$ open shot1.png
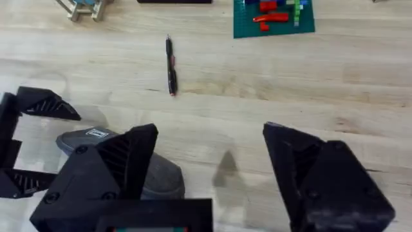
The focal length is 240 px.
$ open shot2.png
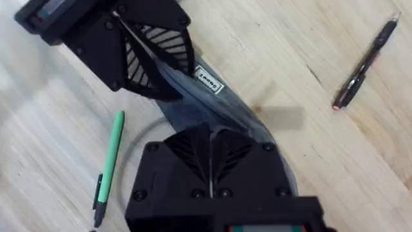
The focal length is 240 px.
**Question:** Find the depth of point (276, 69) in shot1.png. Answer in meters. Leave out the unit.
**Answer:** 0.455

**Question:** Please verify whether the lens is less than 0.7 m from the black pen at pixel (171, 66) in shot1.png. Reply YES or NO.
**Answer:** YES

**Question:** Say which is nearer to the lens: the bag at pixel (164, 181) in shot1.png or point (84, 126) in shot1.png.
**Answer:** bag at pixel (164, 181) in shot1.png

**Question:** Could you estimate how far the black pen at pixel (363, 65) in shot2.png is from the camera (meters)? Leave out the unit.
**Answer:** 0.294

